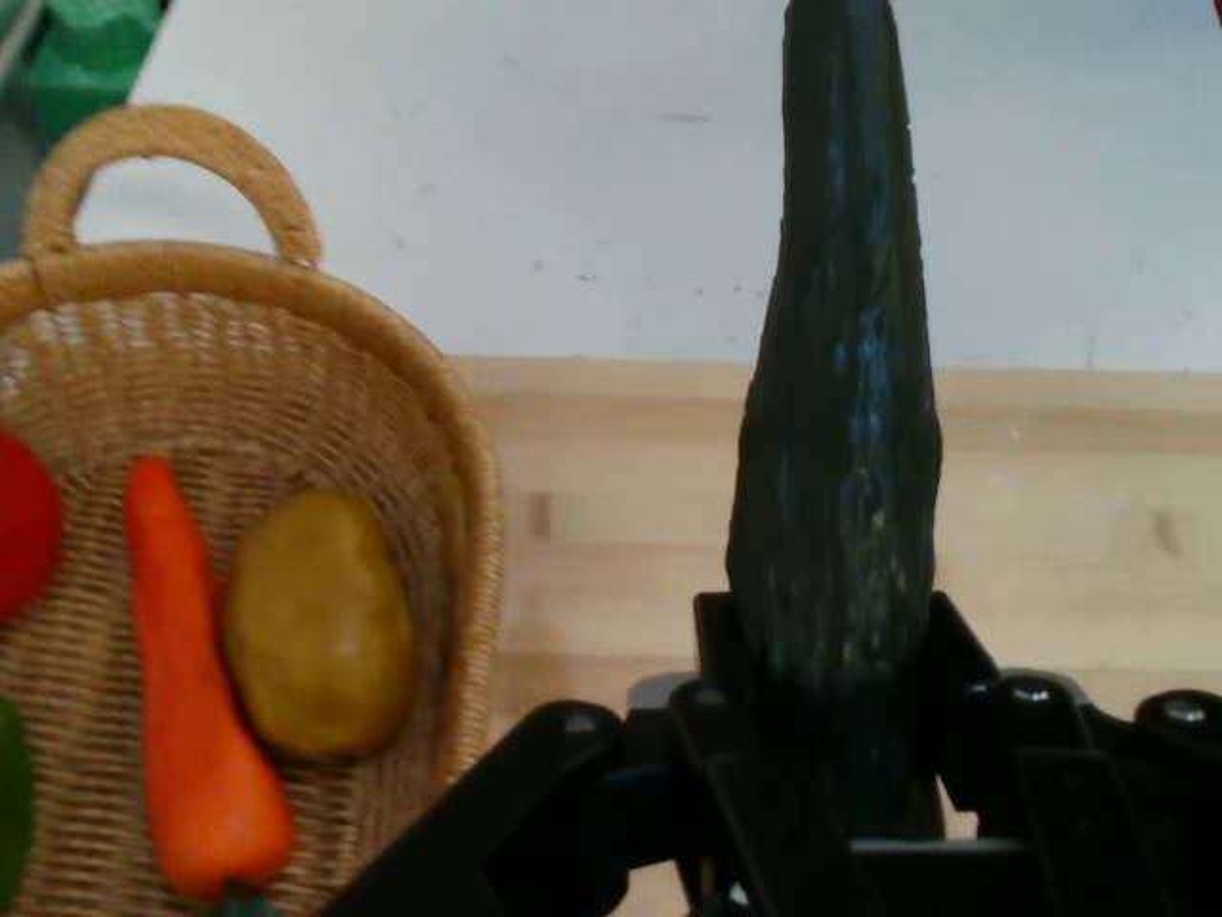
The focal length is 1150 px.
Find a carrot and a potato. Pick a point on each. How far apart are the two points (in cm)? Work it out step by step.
Carrot: pixel (184, 705), depth: about 36.6 cm
Potato: pixel (319, 621), depth: about 36.3 cm
Gap in the image plane: about 5.0 cm
Depth gap = 36.6 - 36.3 = 0.3 cm
Total distance = sqrt(gap in the image plane^2 + depth gap^2) = sqrt(5.0^2 + 0.3^2) = 5.0 cm
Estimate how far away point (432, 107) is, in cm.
61.4
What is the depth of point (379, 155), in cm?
59.3
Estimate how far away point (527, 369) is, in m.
0.507
